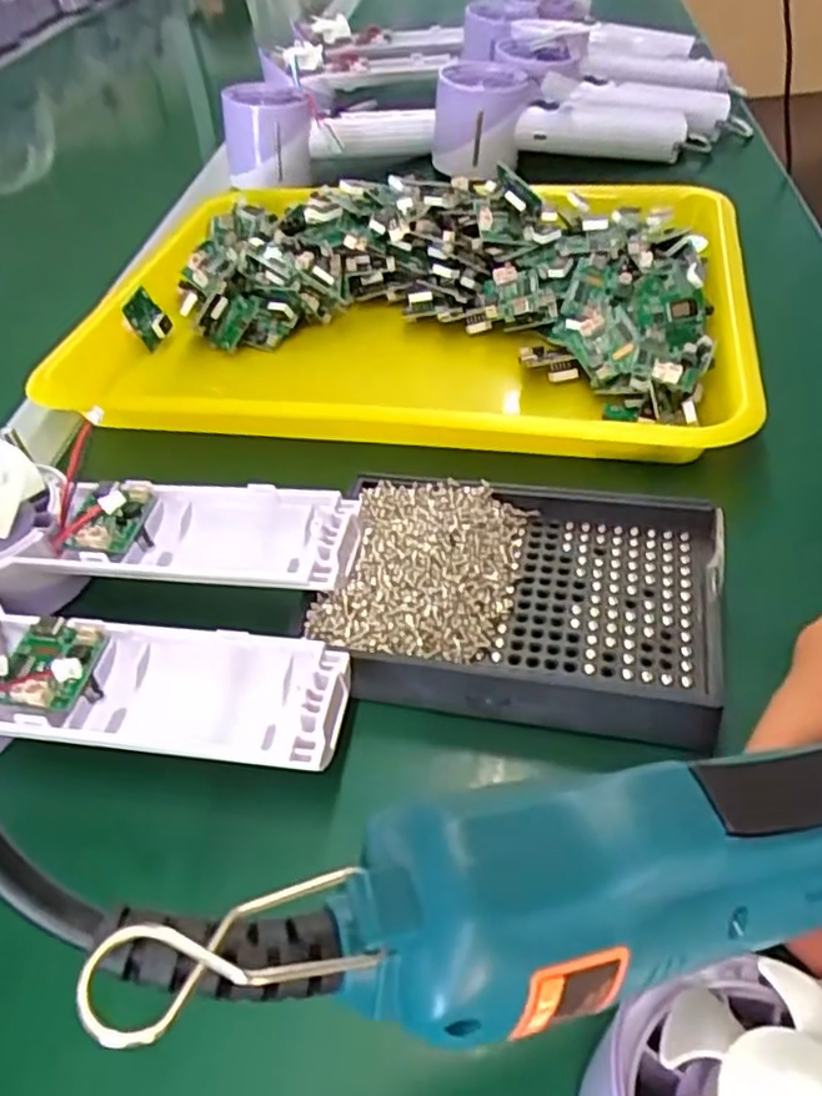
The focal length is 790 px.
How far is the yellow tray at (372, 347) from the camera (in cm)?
42.8
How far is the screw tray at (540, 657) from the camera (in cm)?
27.3
